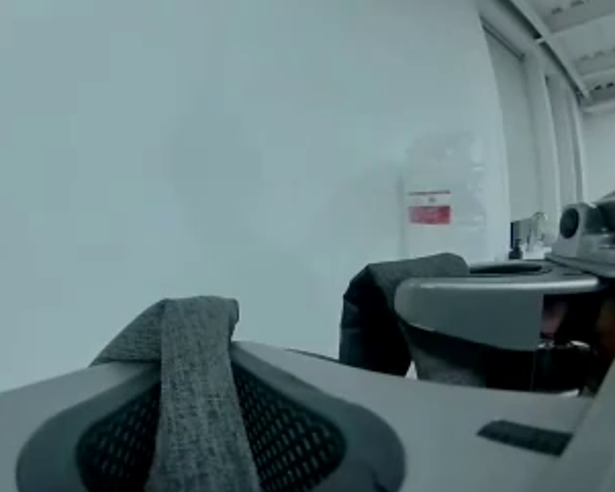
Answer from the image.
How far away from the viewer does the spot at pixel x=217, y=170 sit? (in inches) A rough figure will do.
about 29 inches
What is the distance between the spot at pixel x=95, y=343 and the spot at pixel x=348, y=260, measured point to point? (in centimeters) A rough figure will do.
about 75 centimeters
